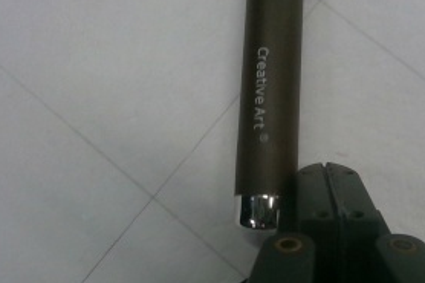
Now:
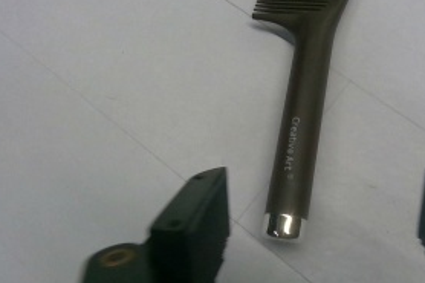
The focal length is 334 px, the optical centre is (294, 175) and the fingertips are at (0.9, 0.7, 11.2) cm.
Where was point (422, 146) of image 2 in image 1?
[415, 98]
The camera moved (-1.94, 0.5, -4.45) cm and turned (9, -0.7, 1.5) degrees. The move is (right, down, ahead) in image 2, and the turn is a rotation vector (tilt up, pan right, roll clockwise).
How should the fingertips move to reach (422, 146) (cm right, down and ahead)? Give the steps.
In image 1: (415, 98)
Lens distortion: small
With the camera's turn undone = (415, 98) rotated by (-9, 0.7, -1.5) degrees = (415, 148)
Parallax in x = 415 − 422 = -7 px, too small to triangulate
Estimated depth ≈ 16.4 cm
Right of the camera = (x − centre x) × depth / focal length = (422 − 294) × 16.4 / 334 = 6.3 cm
Down from the camera = (y − centre y) × depth / focal length = (146 − 175) × 16.4 / 334 = -1.4 cm
From the fingertips = (right, down, depth) − fingertips = (6.3, -1.4, 16.4) − (0.9, 0.7, 11.2) = (5.4, -2.1, 5.2) cm
Between the fingers? no
